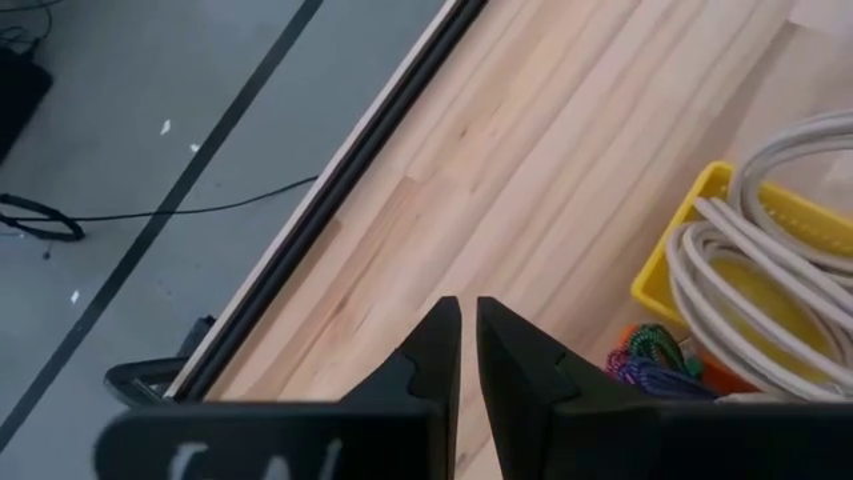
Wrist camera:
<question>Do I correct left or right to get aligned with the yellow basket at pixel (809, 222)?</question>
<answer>Right.</answer>
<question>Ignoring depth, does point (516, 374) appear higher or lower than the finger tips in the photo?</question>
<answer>Lower.</answer>
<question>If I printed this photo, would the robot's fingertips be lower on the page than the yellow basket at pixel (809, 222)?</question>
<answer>Yes.</answer>
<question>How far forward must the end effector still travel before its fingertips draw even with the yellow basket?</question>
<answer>~7 in.</answer>
